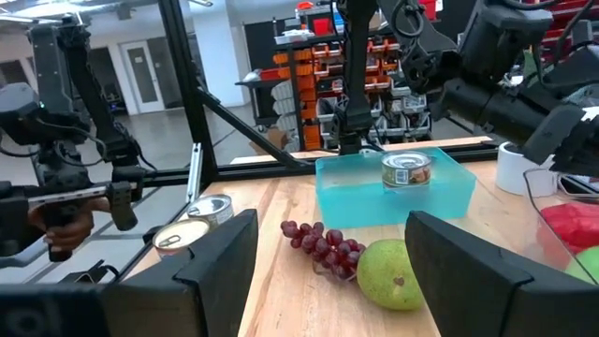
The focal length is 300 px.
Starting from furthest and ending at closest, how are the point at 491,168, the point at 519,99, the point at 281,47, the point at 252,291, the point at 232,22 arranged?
the point at 232,22, the point at 281,47, the point at 491,168, the point at 252,291, the point at 519,99

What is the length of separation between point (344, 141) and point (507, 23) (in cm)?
42.6

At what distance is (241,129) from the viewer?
2.359ft

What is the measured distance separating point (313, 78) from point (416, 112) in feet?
2.841

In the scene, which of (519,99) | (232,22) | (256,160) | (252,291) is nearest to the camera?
(519,99)

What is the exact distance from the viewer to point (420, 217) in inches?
3.71

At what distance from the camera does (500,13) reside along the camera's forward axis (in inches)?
11.87

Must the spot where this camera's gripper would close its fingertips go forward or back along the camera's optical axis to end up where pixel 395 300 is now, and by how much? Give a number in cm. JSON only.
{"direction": "forward", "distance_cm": 20.0}

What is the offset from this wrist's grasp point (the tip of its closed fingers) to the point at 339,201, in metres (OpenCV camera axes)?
(0.051, 0.032, 0.374)

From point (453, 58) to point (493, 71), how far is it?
0.049m

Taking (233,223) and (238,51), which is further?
(238,51)

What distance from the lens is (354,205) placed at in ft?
1.587

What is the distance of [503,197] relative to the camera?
1.707 ft

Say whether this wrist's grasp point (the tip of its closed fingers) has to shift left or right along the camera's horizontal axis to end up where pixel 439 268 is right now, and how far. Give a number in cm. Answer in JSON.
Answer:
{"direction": "right", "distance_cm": 2.7}

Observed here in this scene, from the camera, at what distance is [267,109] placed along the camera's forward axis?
143.28 inches

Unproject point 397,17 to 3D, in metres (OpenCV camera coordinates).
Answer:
(0.141, -0.223, 0.440)

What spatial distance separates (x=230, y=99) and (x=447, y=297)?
5.089 meters

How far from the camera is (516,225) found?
17.57 inches

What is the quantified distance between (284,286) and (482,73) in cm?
34.8

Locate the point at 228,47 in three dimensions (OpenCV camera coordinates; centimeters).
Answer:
(-111.5, -189.4, 465.5)

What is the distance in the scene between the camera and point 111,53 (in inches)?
186.24

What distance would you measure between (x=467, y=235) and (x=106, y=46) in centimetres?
589.6

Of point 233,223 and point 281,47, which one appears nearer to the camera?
point 233,223

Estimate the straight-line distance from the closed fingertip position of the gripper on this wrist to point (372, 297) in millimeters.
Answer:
252

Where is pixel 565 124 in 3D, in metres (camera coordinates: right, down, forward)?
(0.233, -0.039, 0.263)

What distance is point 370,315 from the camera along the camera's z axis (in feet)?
1.089

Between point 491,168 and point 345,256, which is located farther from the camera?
point 491,168
